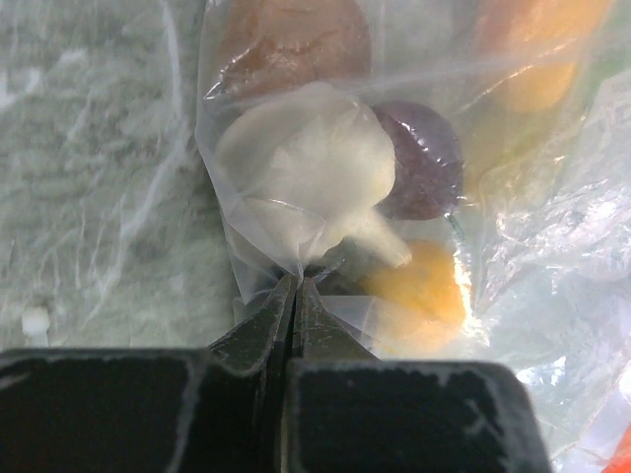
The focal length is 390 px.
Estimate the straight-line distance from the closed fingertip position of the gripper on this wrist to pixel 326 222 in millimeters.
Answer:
32

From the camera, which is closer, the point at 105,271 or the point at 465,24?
the point at 105,271

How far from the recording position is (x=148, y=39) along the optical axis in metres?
0.138

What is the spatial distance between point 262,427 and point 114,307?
12.3cm

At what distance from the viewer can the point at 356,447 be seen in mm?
30

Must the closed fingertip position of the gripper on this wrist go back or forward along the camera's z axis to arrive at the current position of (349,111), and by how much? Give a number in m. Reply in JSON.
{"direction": "forward", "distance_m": 0.020}

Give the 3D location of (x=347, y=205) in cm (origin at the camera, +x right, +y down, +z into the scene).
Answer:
(1.4, -1.5, 16.9)

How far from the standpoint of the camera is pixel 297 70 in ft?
0.555

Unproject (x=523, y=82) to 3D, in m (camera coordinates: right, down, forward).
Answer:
(0.121, -0.091, 0.221)

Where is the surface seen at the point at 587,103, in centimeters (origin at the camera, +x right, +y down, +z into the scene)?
(17.5, -8.7, 24.6)

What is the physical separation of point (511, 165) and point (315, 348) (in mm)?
213

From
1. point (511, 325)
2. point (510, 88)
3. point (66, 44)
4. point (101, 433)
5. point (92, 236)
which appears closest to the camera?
point (101, 433)

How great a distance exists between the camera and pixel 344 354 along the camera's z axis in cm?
7.9

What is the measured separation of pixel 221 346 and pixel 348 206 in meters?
0.101

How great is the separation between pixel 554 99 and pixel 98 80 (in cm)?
24.4

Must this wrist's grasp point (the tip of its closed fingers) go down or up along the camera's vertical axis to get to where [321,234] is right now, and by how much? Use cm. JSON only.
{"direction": "up", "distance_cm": 2.1}

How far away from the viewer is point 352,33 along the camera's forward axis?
7.01 inches

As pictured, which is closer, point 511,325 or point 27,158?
point 27,158

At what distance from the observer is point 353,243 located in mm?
194

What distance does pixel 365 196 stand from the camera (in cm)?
17.0

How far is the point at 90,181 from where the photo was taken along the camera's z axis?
0.140 metres

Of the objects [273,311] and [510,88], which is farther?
[510,88]

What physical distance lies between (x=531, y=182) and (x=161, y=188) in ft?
0.742

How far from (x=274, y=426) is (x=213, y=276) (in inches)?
4.73

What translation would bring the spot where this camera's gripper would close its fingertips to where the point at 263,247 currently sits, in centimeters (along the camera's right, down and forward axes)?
(-2.3, -1.5, 1.6)

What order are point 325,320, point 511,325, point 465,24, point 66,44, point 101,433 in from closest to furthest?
point 101,433, point 325,320, point 66,44, point 465,24, point 511,325

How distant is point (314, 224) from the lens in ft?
0.543
